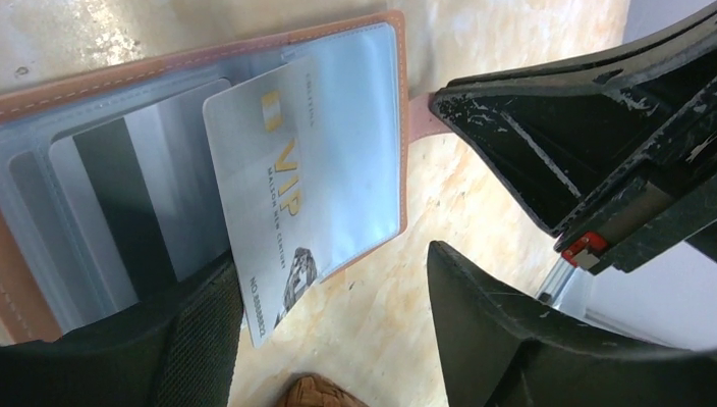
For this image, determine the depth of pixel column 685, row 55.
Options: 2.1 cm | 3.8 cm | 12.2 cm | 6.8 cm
12.2 cm
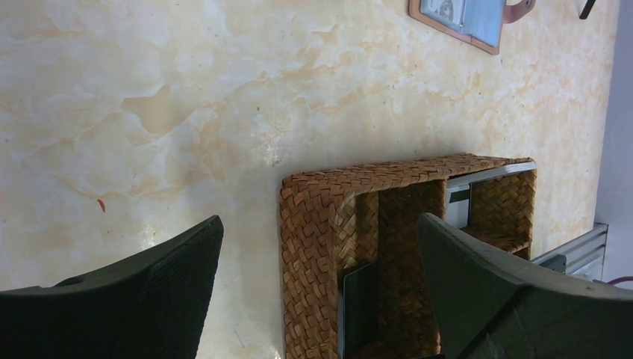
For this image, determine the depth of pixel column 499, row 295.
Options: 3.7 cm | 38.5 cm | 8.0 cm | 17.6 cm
8.0 cm
